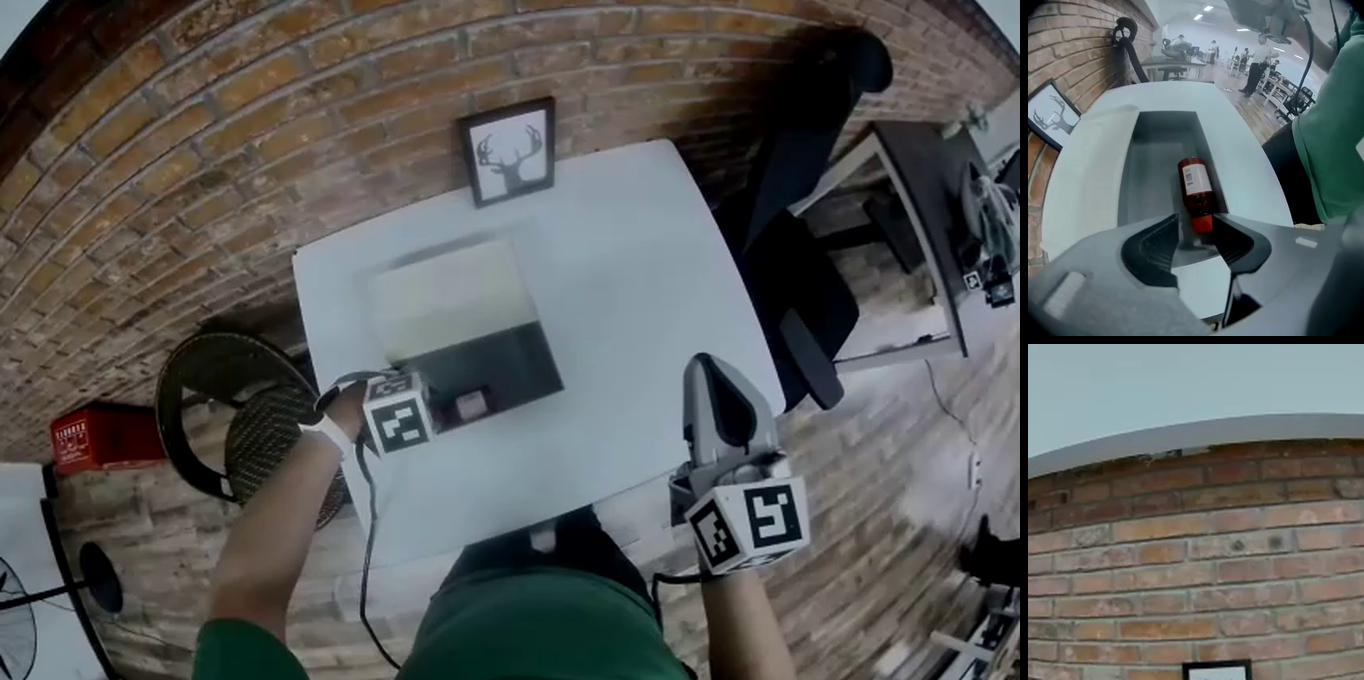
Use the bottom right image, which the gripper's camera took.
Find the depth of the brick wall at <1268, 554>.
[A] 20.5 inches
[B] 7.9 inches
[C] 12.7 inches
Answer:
A
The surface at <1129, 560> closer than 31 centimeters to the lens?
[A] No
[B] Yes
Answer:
A
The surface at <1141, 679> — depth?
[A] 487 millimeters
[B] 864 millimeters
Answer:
A
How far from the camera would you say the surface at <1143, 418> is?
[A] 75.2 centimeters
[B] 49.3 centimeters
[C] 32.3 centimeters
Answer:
B
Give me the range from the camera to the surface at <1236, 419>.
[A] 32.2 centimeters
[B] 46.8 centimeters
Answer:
B
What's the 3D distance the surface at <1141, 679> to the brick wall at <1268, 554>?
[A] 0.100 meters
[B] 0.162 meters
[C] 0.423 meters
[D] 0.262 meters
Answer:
C
